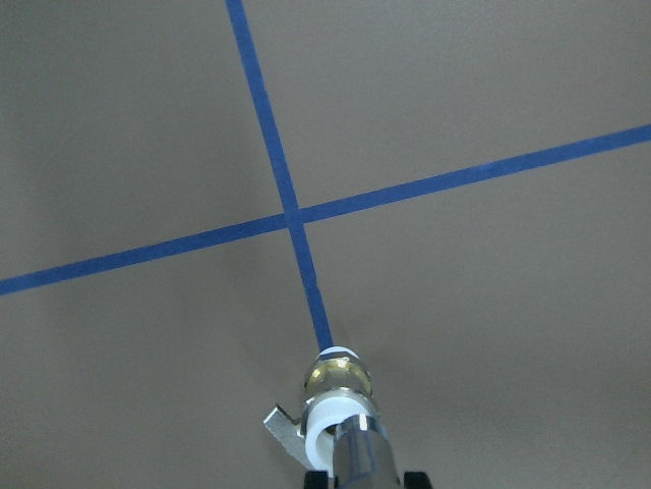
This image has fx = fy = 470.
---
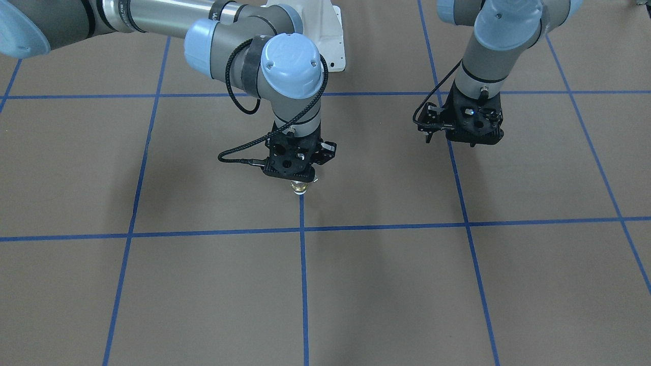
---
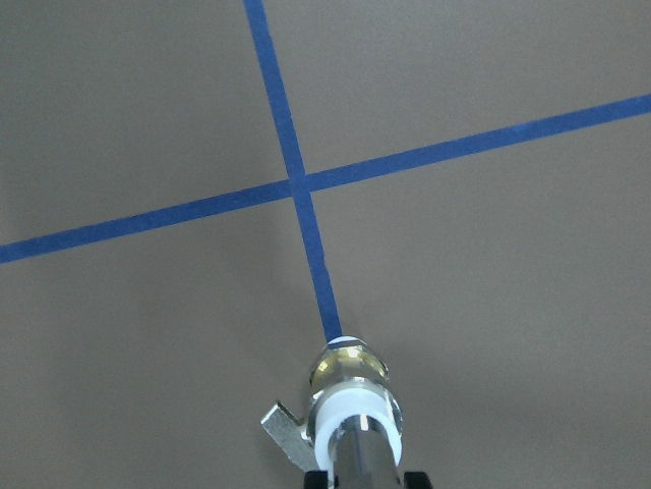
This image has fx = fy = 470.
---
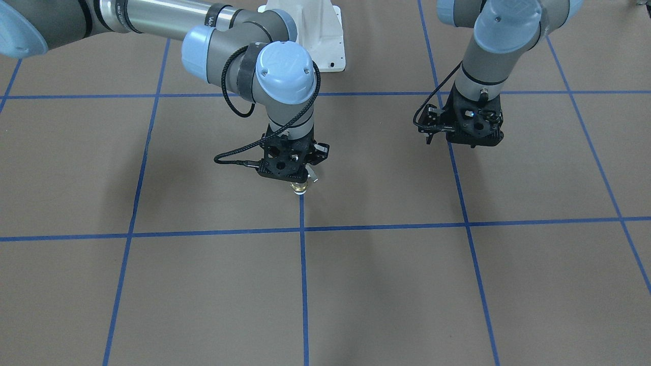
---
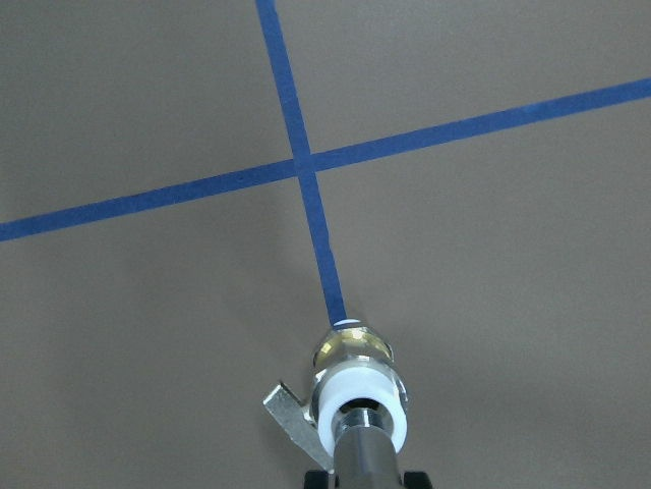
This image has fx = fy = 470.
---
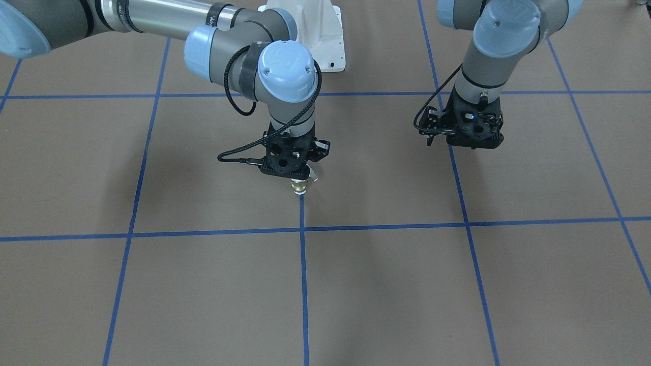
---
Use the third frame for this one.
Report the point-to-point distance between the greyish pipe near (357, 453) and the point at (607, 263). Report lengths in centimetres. The real-world distance between the greyish pipe near (357, 453) and the point at (607, 263) is approximately 19.0 cm.
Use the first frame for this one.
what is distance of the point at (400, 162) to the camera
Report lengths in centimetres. The range from the camera to the point at (400, 162) is 27.9 cm.
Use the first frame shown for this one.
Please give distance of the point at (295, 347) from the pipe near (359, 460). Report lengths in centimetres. The point at (295, 347) and the pipe near (359, 460) sit about 13.8 cm from each other.
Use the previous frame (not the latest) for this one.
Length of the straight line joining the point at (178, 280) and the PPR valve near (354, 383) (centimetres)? The actual distance between the point at (178, 280) and the PPR valve near (354, 383) is close to 12.5 cm.
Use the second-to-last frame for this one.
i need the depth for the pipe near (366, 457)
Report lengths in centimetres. In camera coordinates, the pipe near (366, 457) has a depth of 16.2 cm.
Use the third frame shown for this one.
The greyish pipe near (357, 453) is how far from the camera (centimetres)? Judging by eye, the greyish pipe near (357, 453) is 15.9 cm from the camera.
